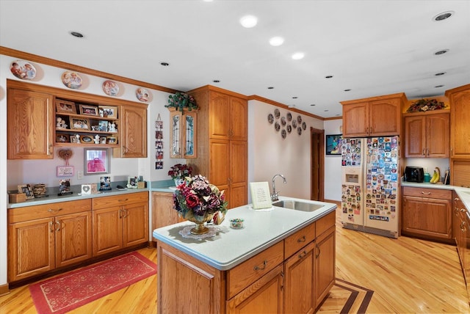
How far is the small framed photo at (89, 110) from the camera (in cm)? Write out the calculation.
Edges: (79, 109), (98, 111)
Physical size ≈ 26.3 cm
Size in the image = √((98 - 79)² + (111 - 109)²) = 19 px
Focal length ≈ 240 px
Depth = focal length × physical size / size in the image = 240 × 26.3 / 19 = 332.2 cm
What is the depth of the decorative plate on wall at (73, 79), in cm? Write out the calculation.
Edges: (61, 80), (83, 80)
Physical size ≈ 26.8 cm
Size in the image = 83 - 61 = 22 px
Depth = focal length × physical size / size in the image = 240 × 26.8 / 22 = 292.4 cm
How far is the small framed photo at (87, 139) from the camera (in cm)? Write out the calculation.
Edges: (80, 140), (94, 140)
Physical size ≈ 19.1 cm
Size in the image = 94 - 80 = 14 px
Depth = focal length × physical size / size in the image = 240 × 19.1 / 14 = 327.4 cm
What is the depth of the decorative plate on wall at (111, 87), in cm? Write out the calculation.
Edges: (102, 88), (119, 88)
Physical size ≈ 23.8 cm
Size in the image = 119 - 102 = 17 px
Depth = focal length × physical size / size in the image = 240 × 23.8 / 17 = 336.0 cm
